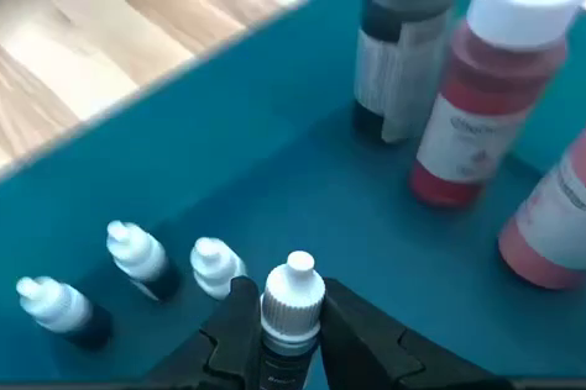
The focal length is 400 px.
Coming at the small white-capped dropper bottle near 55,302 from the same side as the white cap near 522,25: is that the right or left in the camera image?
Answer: Right
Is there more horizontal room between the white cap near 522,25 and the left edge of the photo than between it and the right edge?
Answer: Yes
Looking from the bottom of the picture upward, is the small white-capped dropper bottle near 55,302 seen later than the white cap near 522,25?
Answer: No
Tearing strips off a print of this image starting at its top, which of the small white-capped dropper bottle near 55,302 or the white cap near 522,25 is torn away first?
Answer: The white cap
